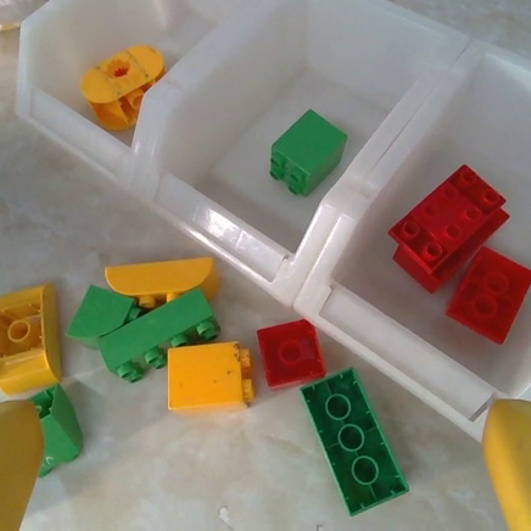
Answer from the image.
Query: So is the long green brick near (x=357, y=440) left of the fingers, or right of them?
Result: right
Query: What distance along the pointing axis separates the jaws from the red square brick near (x=291, y=352)? Round it. Don't use digits.
Result: fourteen centimetres
Query: If the end effector travels 5 centimetres straight along where it's pointed, does it stop short of the long green brick near (x=357, y=440)?
Result: yes
Query: hand lined up w/ the red square brick near (x=291, y=352) to within 5 centimetres?
Result: no
